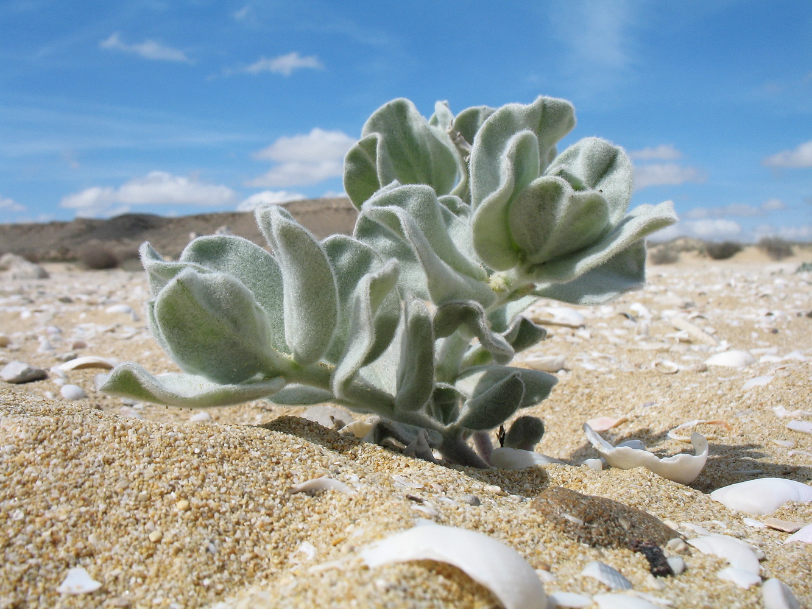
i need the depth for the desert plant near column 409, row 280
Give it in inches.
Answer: 11.1
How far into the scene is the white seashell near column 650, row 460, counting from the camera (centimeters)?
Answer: 28.2
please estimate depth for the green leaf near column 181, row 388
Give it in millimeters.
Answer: 261
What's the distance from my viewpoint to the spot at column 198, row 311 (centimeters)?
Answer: 24.7
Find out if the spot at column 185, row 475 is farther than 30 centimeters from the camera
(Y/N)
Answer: N
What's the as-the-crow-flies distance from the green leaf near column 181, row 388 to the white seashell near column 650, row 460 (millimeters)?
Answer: 139
